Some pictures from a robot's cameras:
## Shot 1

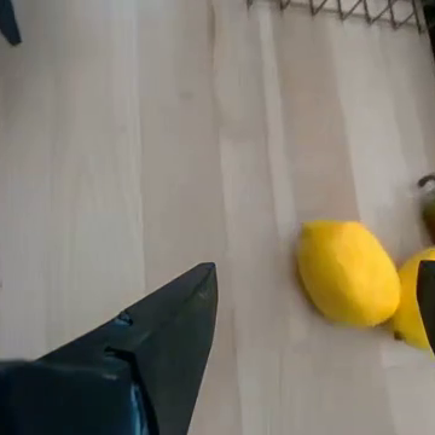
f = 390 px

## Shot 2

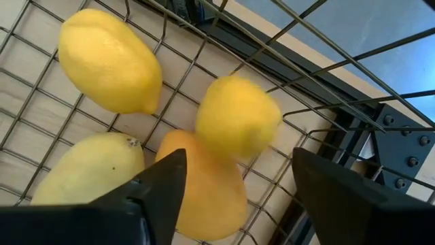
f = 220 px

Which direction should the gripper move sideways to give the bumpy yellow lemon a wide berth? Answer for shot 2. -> right
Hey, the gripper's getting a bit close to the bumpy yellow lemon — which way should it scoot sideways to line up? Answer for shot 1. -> right
